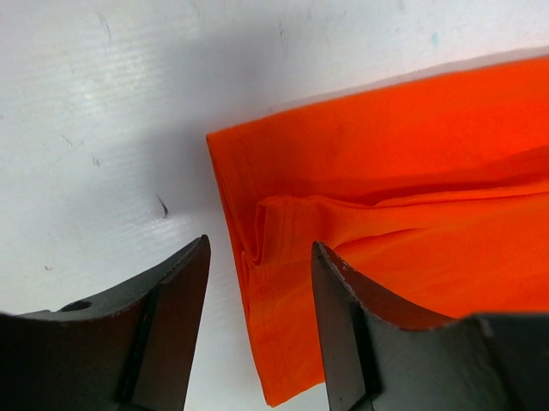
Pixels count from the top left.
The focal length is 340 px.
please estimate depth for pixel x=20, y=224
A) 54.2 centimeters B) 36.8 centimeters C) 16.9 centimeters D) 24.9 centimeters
C)
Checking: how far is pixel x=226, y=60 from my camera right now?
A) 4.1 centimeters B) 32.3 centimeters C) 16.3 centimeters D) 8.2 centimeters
C)
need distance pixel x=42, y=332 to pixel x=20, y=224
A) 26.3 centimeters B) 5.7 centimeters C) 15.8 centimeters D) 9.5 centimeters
C)
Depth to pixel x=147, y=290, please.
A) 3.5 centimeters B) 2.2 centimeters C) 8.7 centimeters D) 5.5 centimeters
C)
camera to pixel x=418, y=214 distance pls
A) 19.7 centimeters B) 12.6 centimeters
A)
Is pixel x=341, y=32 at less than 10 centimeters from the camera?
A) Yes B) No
B)
